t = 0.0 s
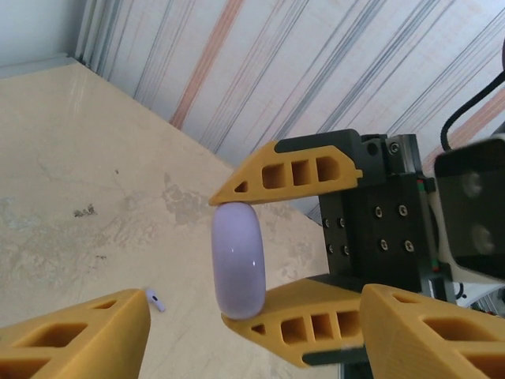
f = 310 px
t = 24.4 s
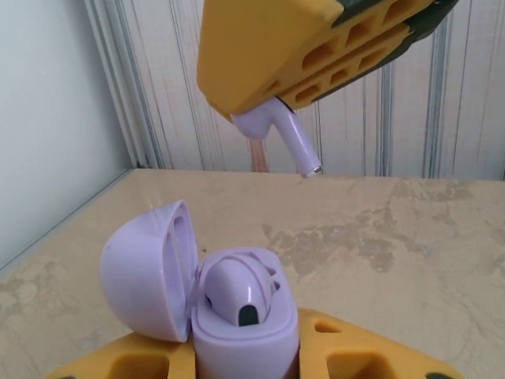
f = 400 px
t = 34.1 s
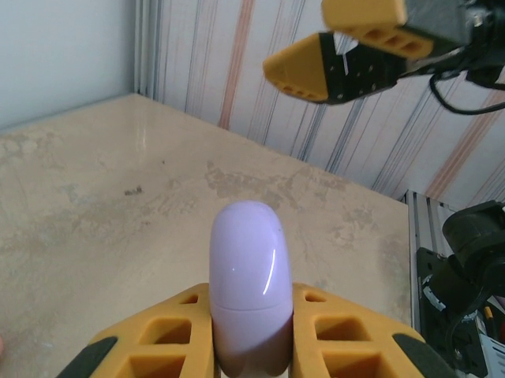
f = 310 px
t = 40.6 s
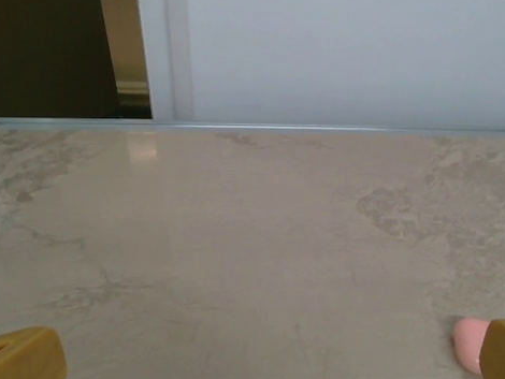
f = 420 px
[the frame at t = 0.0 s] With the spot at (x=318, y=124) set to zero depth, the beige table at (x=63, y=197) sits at -264 millimeters.
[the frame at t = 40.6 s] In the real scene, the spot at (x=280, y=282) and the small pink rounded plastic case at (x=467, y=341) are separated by 157 millimeters, point to point.
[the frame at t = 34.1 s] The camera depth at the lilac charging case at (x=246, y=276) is 68 millimeters.
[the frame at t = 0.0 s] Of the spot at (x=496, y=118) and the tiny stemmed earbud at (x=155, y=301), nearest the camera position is the tiny stemmed earbud at (x=155, y=301).
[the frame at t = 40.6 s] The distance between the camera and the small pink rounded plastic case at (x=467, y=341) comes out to 320 millimeters.
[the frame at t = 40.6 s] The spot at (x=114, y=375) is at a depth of 310 millimeters.
